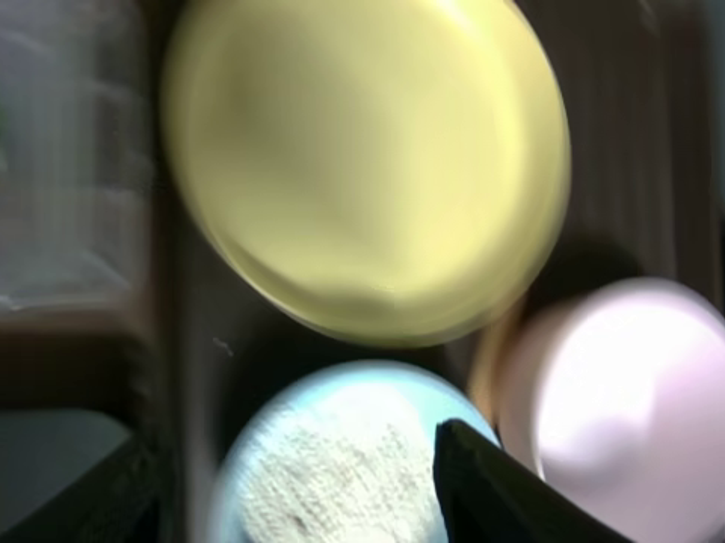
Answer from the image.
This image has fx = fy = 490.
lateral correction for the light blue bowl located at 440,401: right
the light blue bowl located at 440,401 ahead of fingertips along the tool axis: 9.9 cm
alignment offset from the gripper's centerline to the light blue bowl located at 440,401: 6.2 cm to the right; 7.5 cm down
